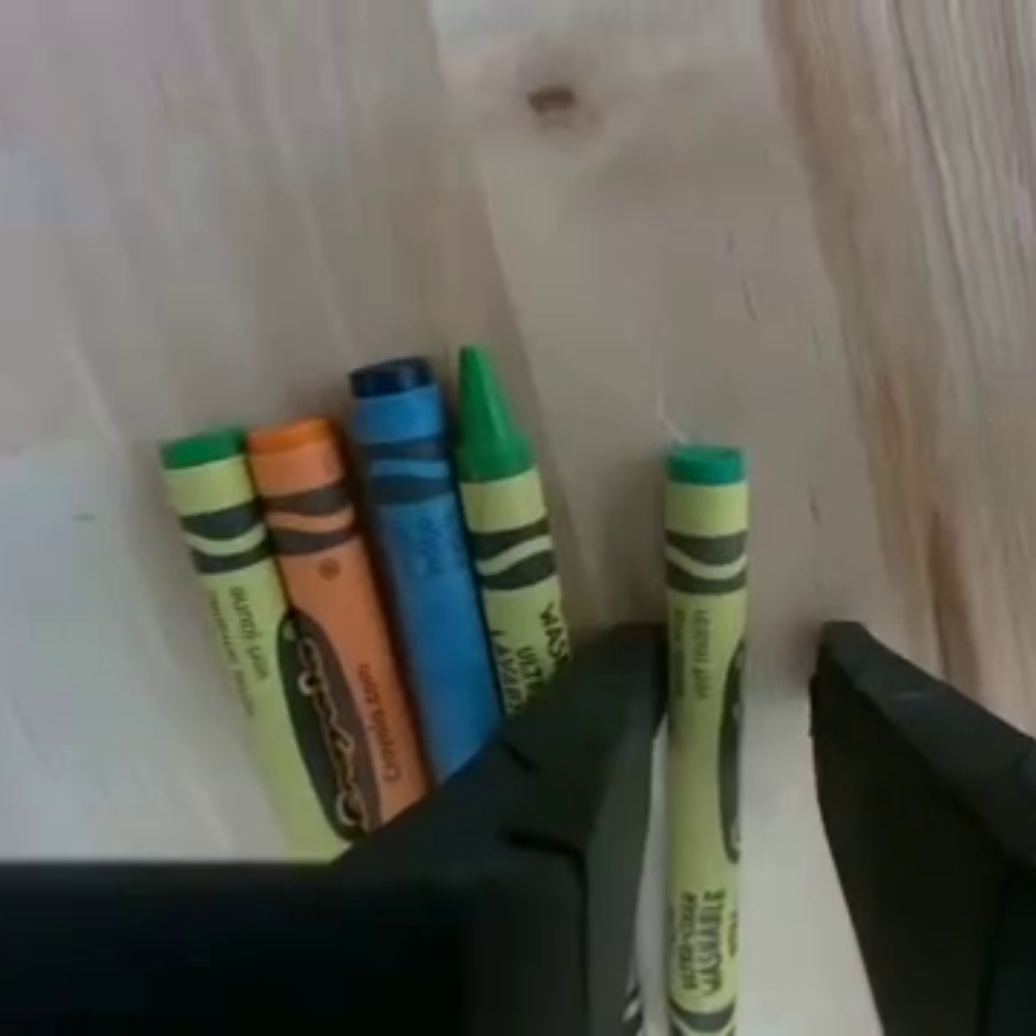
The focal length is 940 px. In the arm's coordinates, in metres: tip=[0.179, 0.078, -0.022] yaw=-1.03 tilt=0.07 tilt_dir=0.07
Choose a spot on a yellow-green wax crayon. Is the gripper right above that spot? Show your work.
Yellow-green wax crayon: at (703, 620)
Spot straight below the gripper: (749, 674)
Offset right in the picture ≈ -0.006 m
Offset up in the picture ≈ 0.011 m
Picture right, in the arm's axes = (cos(yaw), sin(yaw)) = (cos(-1.03), sin(-1.03)) = (0.515, -0.857)
Picture up, in the arm's axes = (-sin(yaw), cos(yaw)) = (0.857, 0.515)
Move = offset right × picture right + offset up × picture up = -0.006 × (0.515, -0.857) + 0.011 × (0.857, 0.515) = (0.006, 0.011) m
Target = tip + move = (0.179, 0.078) + (0.006, 0.011) = (0.185, 0.089) m
Distance to move = √(0.006² + 0.011²) = 0.013 m
Lined up (within 0.02 m)? 0.013 < 0.02, so yes
